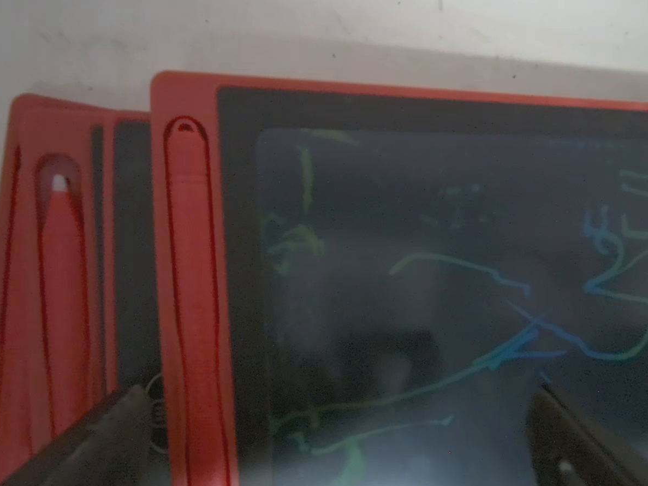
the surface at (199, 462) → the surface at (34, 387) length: 4.8 cm
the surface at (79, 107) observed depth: 11.0 cm
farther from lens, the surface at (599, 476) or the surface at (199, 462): the surface at (199, 462)
